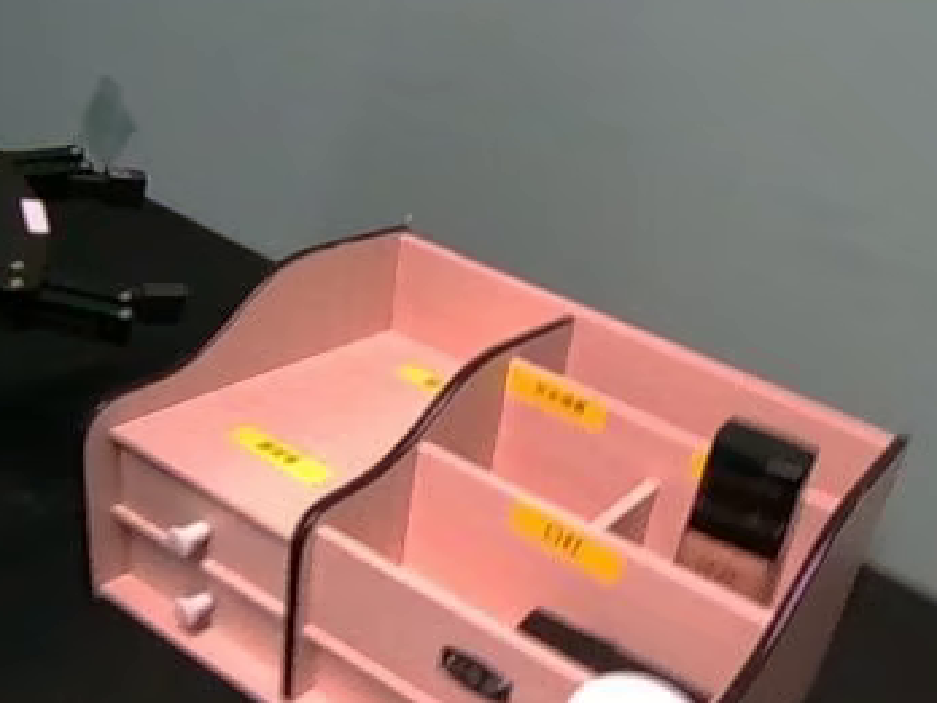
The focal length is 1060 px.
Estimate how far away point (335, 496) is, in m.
0.39
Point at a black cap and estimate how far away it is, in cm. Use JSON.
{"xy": [755, 470], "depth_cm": 38.5}
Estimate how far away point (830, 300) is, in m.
0.60
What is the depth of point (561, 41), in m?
0.64
